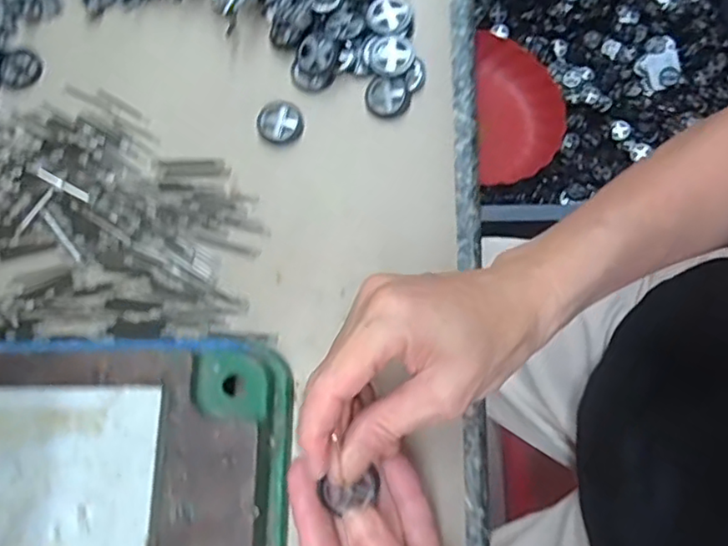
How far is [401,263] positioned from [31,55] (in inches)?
10.85

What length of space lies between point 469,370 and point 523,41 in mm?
768

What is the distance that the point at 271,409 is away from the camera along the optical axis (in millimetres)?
331

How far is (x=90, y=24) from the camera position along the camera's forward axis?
16.67 inches

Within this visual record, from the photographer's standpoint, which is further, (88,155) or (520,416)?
(520,416)

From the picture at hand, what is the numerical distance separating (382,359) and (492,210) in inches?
21.03

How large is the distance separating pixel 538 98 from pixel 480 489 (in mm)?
662

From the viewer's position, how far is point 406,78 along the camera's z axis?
383mm

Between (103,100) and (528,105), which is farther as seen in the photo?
(528,105)

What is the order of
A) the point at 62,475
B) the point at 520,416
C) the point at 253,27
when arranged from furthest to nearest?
the point at 520,416, the point at 253,27, the point at 62,475

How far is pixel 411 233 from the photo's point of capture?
0.372m

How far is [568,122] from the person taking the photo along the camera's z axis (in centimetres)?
85.2

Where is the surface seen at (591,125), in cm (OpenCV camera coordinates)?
(30.9, -20.0, 83.8)

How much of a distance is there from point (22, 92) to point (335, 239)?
0.740 ft

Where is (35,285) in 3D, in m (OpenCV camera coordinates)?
(-0.190, 0.008, 0.376)

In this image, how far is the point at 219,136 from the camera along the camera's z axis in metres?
0.395

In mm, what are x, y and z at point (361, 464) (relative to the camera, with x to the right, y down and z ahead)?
(-1, 80, 264)

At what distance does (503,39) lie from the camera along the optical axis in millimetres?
880

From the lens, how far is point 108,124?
0.402 meters

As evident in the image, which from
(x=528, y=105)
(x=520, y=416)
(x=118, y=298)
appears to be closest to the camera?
(x=118, y=298)

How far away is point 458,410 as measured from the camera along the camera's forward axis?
0.260 meters

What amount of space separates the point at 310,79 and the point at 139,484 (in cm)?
24.8

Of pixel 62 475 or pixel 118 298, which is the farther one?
pixel 118 298
